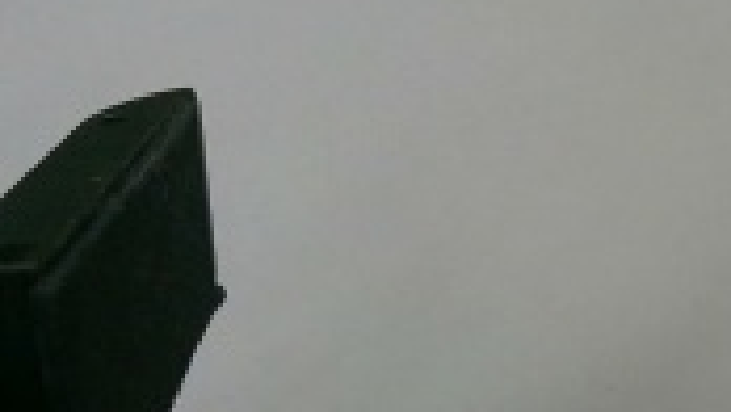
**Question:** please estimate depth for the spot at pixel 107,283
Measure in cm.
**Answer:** 8 cm

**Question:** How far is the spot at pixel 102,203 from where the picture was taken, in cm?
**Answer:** 8 cm

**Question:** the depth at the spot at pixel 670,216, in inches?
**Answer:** 8 in

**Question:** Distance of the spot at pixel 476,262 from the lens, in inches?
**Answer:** 8 in

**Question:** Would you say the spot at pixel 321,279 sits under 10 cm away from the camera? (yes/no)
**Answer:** no

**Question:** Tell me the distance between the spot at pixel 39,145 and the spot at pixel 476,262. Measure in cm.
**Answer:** 12 cm

